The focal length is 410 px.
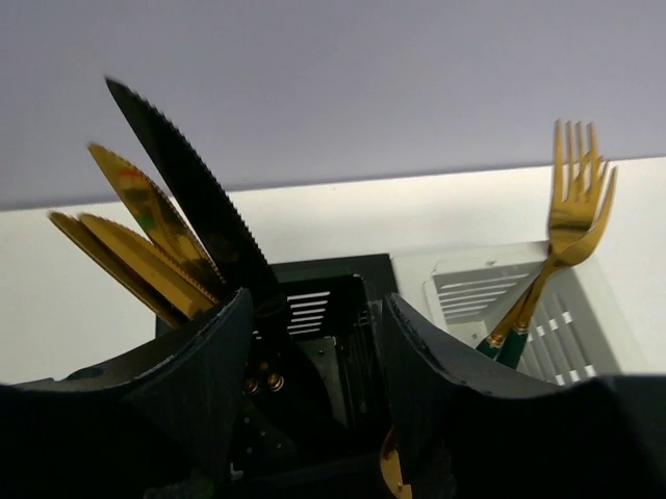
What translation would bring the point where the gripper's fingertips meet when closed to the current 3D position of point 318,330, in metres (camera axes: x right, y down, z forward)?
(-0.002, 0.031, 0.107)

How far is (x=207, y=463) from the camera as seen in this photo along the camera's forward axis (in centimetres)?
10.2

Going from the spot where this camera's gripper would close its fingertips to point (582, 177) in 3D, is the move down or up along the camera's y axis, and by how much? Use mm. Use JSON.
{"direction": "up", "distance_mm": 51}

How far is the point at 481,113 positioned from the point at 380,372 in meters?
0.24

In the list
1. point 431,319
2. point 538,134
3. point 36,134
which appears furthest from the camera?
point 538,134

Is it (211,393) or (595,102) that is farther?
(595,102)

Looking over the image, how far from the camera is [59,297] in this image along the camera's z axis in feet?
0.97

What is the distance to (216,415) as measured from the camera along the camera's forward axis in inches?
4.29

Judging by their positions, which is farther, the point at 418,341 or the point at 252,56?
the point at 252,56

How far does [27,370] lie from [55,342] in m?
0.02

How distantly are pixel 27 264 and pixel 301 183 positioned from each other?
222 millimetres

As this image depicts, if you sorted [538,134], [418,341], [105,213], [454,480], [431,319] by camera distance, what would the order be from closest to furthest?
[454,480], [418,341], [431,319], [105,213], [538,134]

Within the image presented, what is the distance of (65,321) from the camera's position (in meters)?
0.29

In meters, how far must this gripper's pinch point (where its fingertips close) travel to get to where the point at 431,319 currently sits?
0.06

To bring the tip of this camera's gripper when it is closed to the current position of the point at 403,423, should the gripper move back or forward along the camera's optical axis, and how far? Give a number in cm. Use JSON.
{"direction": "back", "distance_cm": 3.7}

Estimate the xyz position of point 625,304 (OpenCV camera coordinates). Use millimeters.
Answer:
(250, 44, 341)

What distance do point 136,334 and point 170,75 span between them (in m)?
0.18

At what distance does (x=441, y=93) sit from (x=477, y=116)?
4.7cm

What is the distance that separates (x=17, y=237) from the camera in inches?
12.27

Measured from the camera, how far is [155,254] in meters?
0.14

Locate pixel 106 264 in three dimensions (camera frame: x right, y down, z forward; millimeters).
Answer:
(-71, 4, 127)

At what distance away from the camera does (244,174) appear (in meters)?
0.34

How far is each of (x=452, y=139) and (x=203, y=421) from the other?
313 mm

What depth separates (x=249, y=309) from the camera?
14.6cm

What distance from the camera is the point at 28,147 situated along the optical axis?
277 millimetres

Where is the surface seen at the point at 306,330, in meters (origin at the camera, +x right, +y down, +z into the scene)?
(-0.015, 0.048, 0.251)

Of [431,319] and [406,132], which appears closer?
[431,319]
